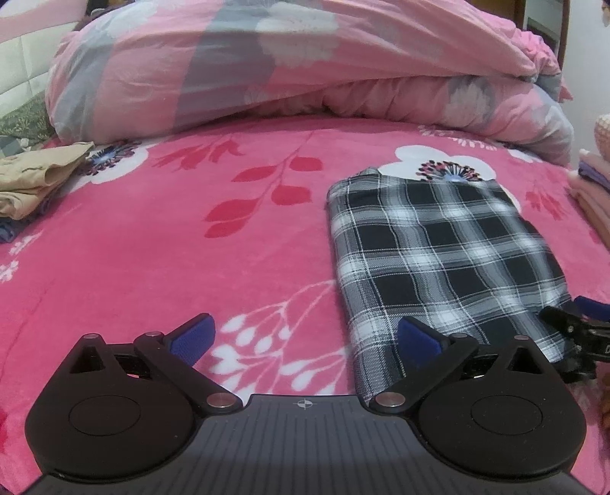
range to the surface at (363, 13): 33.0 cm.
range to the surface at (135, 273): 22.2 cm.
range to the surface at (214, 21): 32.0 cm.
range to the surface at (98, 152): 41.4 cm.
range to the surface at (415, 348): 12.0 cm.
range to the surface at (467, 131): 54.9 cm.
